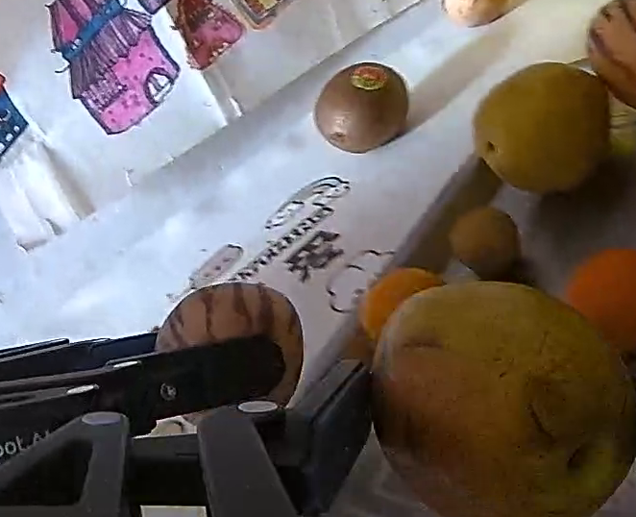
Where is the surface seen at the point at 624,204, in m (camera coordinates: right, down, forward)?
(0.120, -0.021, 0.265)

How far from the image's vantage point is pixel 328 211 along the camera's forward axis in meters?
0.418

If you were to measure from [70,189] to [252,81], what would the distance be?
6.36 inches

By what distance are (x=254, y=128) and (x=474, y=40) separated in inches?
7.21

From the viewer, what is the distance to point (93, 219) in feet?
1.788

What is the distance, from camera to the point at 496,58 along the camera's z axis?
0.456 m

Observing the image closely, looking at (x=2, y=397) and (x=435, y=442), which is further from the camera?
(x=2, y=397)

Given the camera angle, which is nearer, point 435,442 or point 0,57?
point 435,442

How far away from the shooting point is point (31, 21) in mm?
479

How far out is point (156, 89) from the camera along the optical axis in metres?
0.523

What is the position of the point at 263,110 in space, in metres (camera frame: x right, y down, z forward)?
(-0.045, -0.115, 0.559)

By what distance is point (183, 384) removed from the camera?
191mm

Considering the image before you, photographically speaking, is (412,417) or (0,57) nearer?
(412,417)

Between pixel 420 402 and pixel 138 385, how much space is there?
9.4cm

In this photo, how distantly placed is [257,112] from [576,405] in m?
0.480

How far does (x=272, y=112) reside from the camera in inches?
22.09

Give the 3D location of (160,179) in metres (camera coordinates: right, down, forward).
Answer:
(-0.124, -0.059, 0.551)

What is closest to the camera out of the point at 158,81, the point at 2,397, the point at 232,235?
the point at 2,397

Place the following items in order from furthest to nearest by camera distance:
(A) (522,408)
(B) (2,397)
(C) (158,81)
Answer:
(C) (158,81) > (B) (2,397) > (A) (522,408)

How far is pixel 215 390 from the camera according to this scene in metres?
0.196

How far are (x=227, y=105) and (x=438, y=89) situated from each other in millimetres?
167

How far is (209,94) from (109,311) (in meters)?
0.176

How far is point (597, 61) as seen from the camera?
28.6 cm
